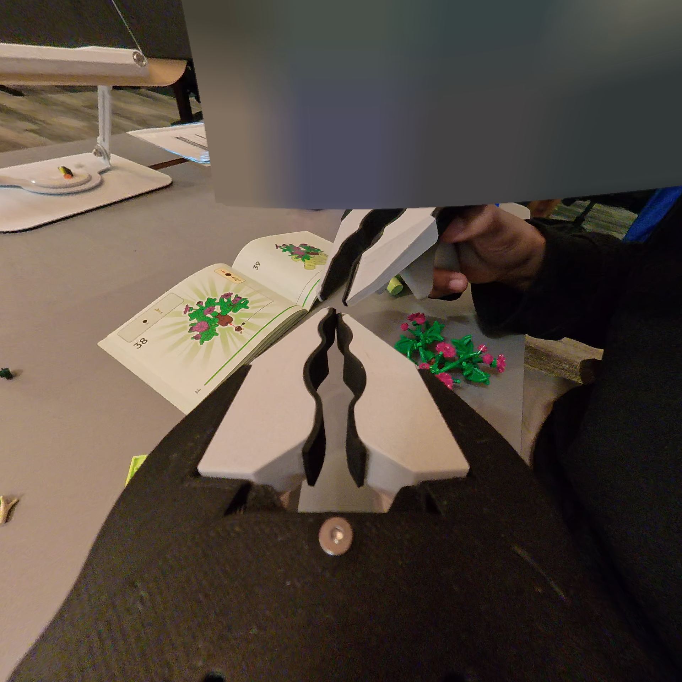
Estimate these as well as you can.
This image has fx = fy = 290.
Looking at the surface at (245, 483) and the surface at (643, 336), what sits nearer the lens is the surface at (245, 483).
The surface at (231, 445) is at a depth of 7.0 cm.
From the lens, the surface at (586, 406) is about 24.4 cm away.
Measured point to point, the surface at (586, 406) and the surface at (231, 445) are 29.6 cm apart.
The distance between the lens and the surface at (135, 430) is 18.5 cm.
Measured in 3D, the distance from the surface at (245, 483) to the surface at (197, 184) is 51.0 cm.
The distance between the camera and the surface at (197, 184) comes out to 44.3 cm.
